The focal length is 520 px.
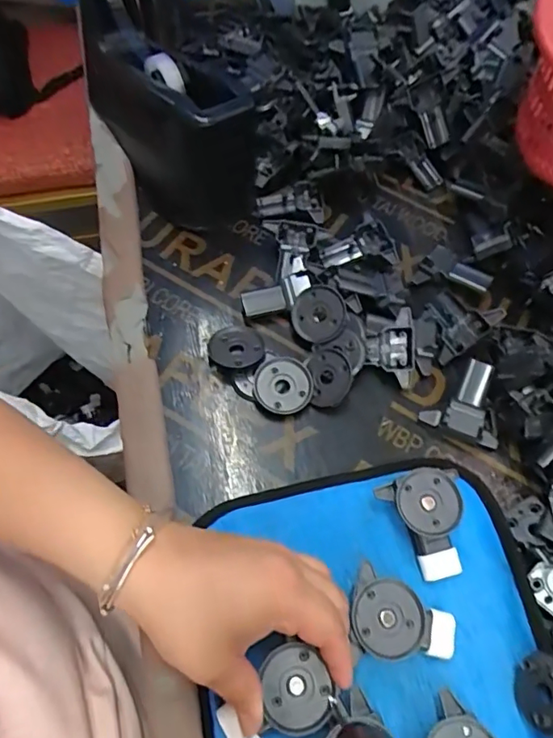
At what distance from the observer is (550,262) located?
1.402 feet

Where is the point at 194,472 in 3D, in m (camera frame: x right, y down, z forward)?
(-0.057, 0.072, 0.354)

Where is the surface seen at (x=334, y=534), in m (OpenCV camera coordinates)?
(0.039, 0.111, 0.343)

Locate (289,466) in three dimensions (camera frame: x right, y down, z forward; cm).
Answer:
(0.9, 6.9, 36.0)

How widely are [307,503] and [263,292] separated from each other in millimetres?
166

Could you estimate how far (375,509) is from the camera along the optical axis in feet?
1.132

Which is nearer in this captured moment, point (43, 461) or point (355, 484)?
point (43, 461)

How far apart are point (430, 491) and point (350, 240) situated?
0.743ft

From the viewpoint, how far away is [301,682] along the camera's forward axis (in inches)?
10.90

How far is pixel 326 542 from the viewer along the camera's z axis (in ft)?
1.122

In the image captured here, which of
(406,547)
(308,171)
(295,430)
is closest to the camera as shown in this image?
(406,547)

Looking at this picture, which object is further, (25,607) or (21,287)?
(21,287)

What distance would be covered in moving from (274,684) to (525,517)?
0.196 metres

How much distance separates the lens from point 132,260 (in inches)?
17.28

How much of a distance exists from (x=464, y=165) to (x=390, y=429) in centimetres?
27.5

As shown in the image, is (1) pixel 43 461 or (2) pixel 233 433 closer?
(1) pixel 43 461

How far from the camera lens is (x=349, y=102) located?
47.6cm

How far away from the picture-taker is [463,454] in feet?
1.228

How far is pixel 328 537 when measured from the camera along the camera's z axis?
1.124 ft

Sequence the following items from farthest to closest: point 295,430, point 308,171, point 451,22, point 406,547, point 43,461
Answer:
1. point 451,22
2. point 308,171
3. point 295,430
4. point 406,547
5. point 43,461

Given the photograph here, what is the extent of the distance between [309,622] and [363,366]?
197 mm

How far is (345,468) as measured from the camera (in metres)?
0.360

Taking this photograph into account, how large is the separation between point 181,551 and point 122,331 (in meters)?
0.201
